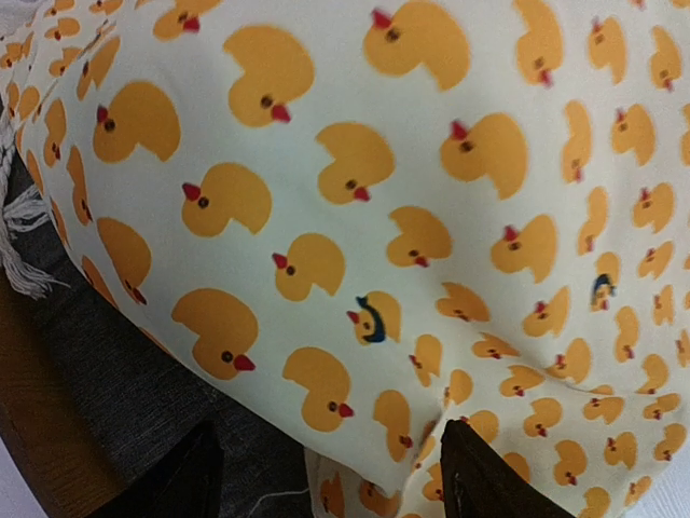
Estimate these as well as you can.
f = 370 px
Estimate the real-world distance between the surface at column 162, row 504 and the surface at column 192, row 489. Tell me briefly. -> Around 1.5cm, point to point.
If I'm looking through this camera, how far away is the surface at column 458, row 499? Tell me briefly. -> 7.4cm from the camera.
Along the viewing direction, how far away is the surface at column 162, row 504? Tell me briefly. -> Maybe 5.5cm.
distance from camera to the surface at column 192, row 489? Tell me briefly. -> 6.9cm, roughly.
